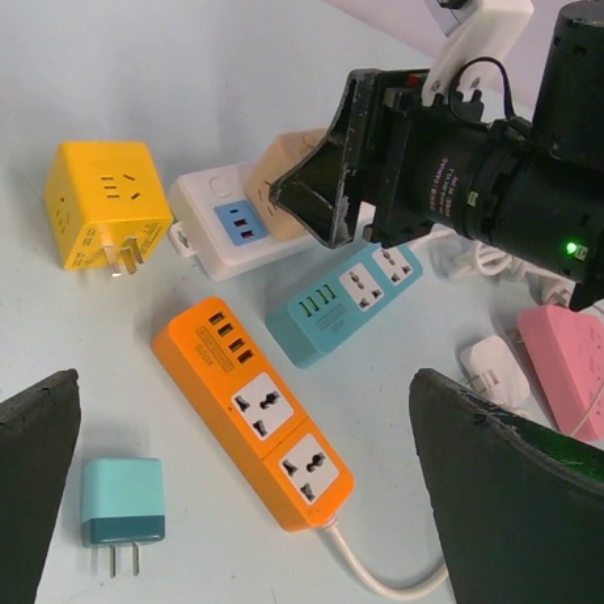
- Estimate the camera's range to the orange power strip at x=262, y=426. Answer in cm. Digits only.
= 35.5
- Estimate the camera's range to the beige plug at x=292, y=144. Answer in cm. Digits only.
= 38.7
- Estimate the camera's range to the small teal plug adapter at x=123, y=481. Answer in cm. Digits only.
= 30.3
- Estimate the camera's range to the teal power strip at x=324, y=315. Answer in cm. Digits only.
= 41.6
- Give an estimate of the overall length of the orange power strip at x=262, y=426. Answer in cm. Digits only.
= 15.9
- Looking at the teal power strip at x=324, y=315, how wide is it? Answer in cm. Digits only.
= 4.8
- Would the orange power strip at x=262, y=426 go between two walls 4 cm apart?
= nope
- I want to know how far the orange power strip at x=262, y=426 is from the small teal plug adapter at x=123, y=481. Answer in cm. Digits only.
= 9.4
